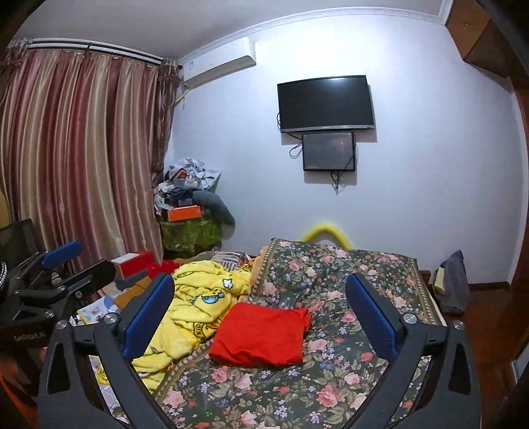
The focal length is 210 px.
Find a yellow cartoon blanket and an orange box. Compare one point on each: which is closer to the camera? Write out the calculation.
Yellow cartoon blanket: at (206, 291), depth ≈ 63.4 cm
Orange box: at (181, 213), depth ≈ 152.6 cm
Compare the depths: 63.4 < 152.6
Answer: yellow cartoon blanket
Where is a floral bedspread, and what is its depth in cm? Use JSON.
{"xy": [314, 384], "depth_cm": 29.2}
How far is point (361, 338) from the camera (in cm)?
38.7
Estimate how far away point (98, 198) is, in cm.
129.3
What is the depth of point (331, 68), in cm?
119.8
